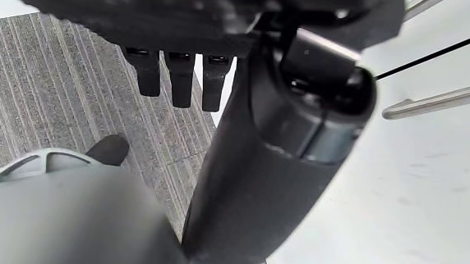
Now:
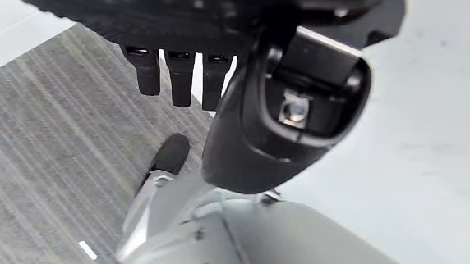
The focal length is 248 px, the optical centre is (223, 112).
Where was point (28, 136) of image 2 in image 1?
[32, 91]
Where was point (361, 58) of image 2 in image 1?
on the gripper
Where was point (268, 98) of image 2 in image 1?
moved
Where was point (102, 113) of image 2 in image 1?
[114, 94]
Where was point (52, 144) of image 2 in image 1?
[53, 107]
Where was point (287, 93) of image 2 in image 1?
moved
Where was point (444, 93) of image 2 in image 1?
out of view
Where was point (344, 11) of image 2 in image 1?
on the gripper
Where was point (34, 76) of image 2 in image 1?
[61, 34]
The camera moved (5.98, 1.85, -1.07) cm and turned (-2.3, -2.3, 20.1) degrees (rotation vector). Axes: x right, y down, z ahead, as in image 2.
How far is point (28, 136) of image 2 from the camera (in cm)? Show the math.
In image 1: (32, 91)
Lens distortion: small
With the camera's turn undone = (32, 91) rotated by (2.3, 2.3, -20.1) degrees = (50, 145)
Parallax in x = 50 - 28 = 22 px
Pixels from centre = 50 - 223 = -173 px
Depth = (focal length * move right - pixels from centre * move ahead) / parallax = (248 * 5.98 - (-173) * (-1.07)) / 22 = (1483.04 - 185.11) / 22 = 1297.93 / 22 = 59.0 cm
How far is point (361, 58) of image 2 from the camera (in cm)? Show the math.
In image 1: it moves with the camera, so can't triangulate
Depth by eye ≈ 5.9 cm
